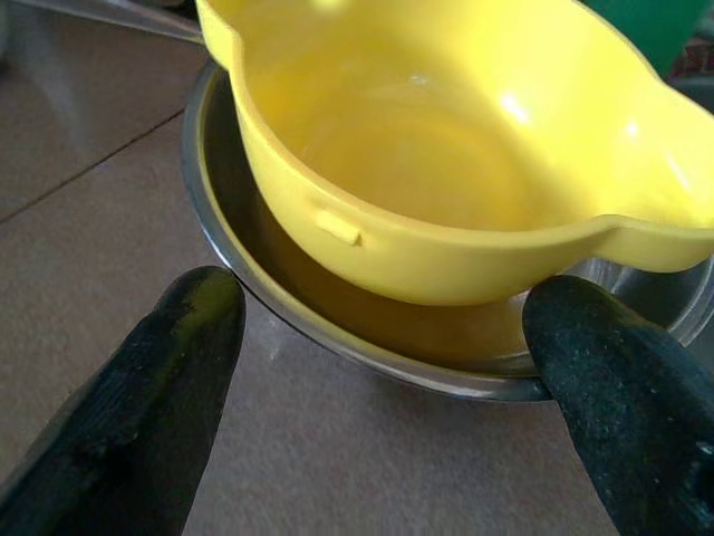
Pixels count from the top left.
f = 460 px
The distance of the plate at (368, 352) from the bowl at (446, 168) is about 8.7 cm.
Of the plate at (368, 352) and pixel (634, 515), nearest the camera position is pixel (634, 515).
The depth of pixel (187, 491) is 6.8 cm.
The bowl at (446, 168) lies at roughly 15.5 cm from the camera.
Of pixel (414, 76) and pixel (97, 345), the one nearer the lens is pixel (97, 345).
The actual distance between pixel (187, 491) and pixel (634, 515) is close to 6.6 cm.
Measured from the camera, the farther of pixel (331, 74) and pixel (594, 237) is pixel (331, 74).
